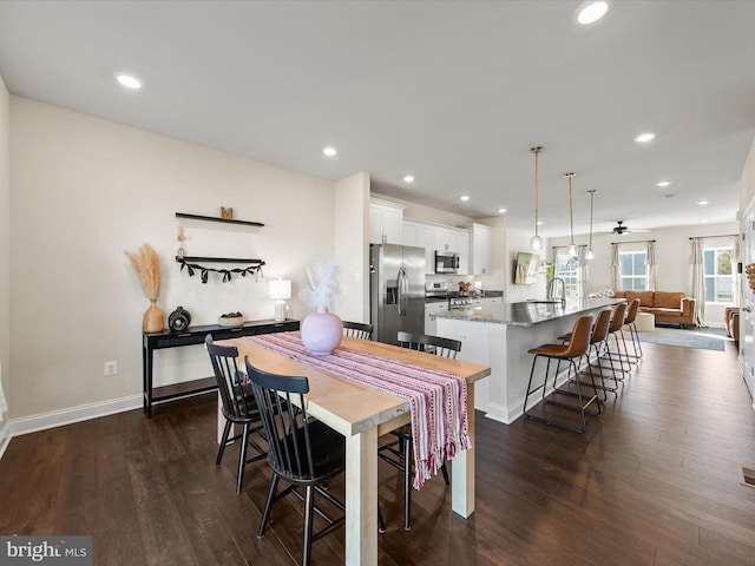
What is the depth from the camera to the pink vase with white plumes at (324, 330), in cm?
204.7
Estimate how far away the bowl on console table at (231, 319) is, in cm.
353.5
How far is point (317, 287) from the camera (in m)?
2.062
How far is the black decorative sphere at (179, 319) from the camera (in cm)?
325.8
